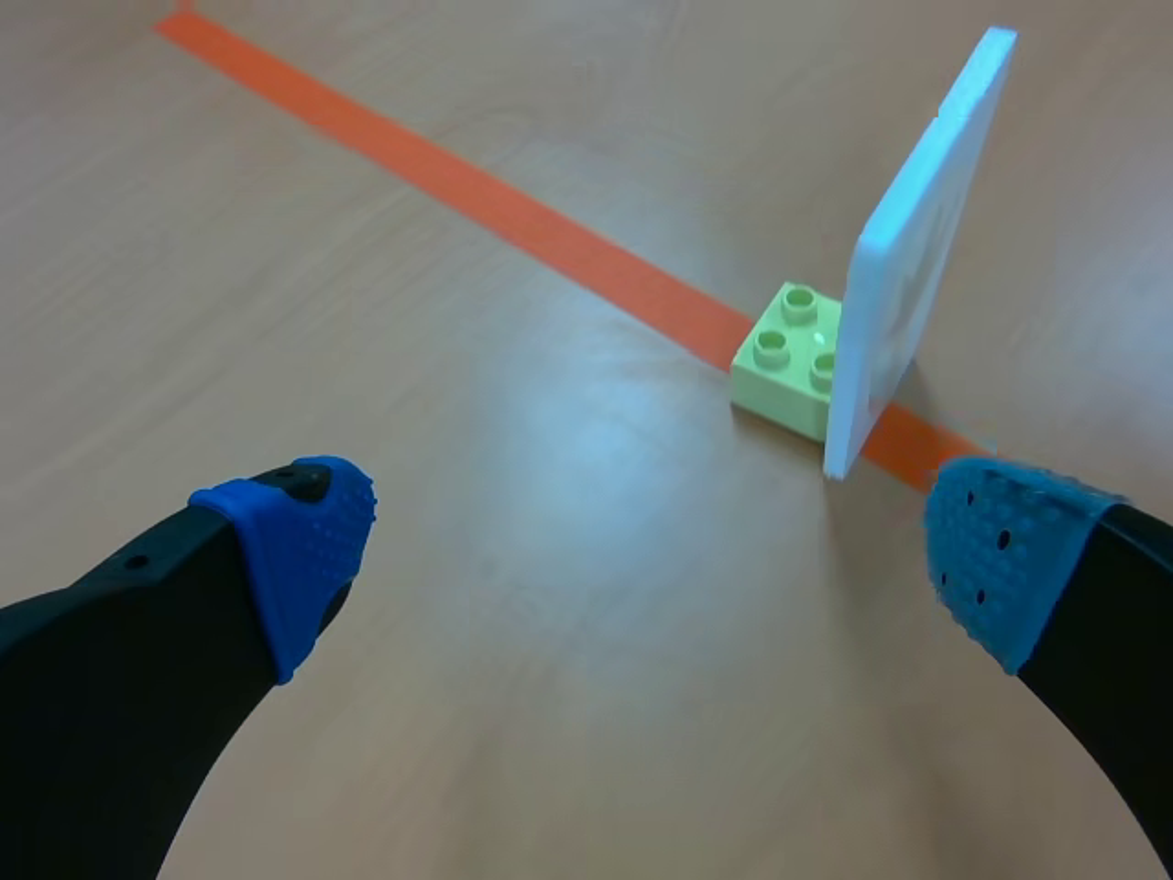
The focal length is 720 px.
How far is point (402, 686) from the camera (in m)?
0.174
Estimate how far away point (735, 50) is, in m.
0.268
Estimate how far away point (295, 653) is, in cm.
9.7
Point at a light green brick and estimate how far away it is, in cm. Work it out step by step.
Position in the image: (792, 360)
Endpoints: (775, 421), (793, 283)
Size in the image = sqrt((793 - 775)^2 + (421 - 283)^2) = 139 px
True size ≈ 3.7 cm
Depth = focal length * true size / size in the image = 720 * 3.7 / 139 = 19.2 cm
